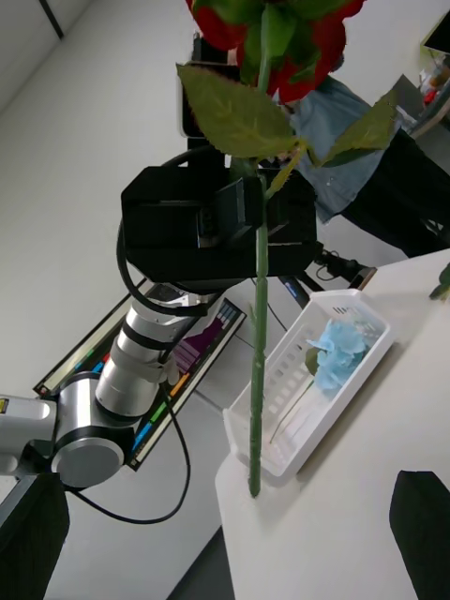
I need to know: is the spot at 165,245 nearer the camera than the spot at 82,165 is?
A: Yes
B: No
A
Give the depth of the spot at 360,418 relative to the camera.
A: 0.60m
B: 0.40m
C: 1.35m
D: 0.90m
A
Distance, the spot at 360,418 to the spot at 34,121?
A: 2.54m
B: 4.17m
C: 6.84m
D: 1.55m
A
distance from camera to the spot at 78,78?
A: 5.48m
B: 2.31m
C: 3.56m
B
Where along the depth axis is the spot at 127,90, counting from the camera?
A: 2.34m
B: 0.50m
C: 1.08m
D: 5.08m
A
Please report the distance between the lens and the spot at 125,121.
A: 2.33m
B: 4.18m
A
Can you tell how far the spot at 34,121 is from the camera?
A: 1.40m
B: 6.04m
C: 3.71m
D: 2.28m
D
Find the real distance, not the image one, between the spot at 127,90 and the spot at 78,78.
A: 0.55m
B: 0.94m
C: 0.32m
C
